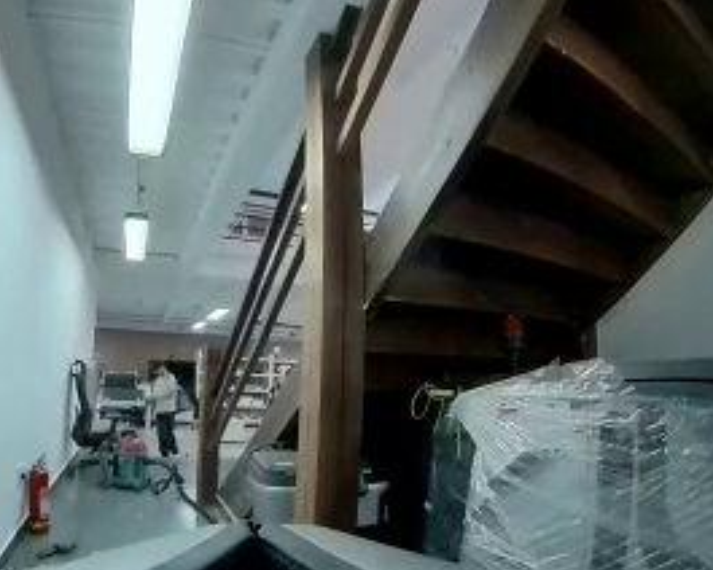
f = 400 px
<question>What's the range from the camera to the spot at pixel (248, 369)? Use a full sentence.</question>
<answer>The picture puts the spot at pixel (248, 369) at a depth of 2.60 m.</answer>
<question>How far is the spot at pixel (30, 272) from me, looking through this camera? Use a full sentence.</question>
<answer>The spot at pixel (30, 272) has a depth from the camera of 2.14 m.</answer>
<question>which is nearer, the spot at pixel (178, 525) or the spot at pixel (450, 315)
Use a full sentence.</question>
<answer>Weighing the spot at pixel (178, 525) against the spot at pixel (450, 315) for camera distance, the nearer is the spot at pixel (450, 315).</answer>
<question>What is the distance between the camera and the spot at pixel (103, 358)? Use a full sentence.</question>
<answer>Relative to the camera, the spot at pixel (103, 358) sits at a depth of 3.91 m.</answer>
<question>Depth reading at the spot at pixel (550, 415)? Use a full sentence.</question>
<answer>The camera sees the spot at pixel (550, 415) at a depth of 0.77 m.</answer>
